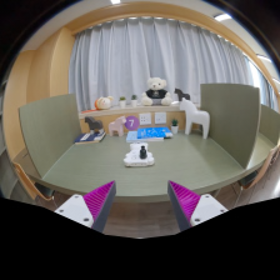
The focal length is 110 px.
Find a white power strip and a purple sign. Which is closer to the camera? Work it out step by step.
White power strip: pixel (139, 158), depth ~ 47.6 cm
Purple sign: pixel (131, 124), depth ~ 84.5 cm
Comparison: 47.6 < 84.5
Answer: white power strip
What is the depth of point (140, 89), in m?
1.09
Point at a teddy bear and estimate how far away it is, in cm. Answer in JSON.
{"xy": [156, 90], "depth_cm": 81.3}
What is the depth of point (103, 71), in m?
1.02
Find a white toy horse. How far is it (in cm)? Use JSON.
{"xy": [196, 119], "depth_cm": 66.9}
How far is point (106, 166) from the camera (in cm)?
48.4
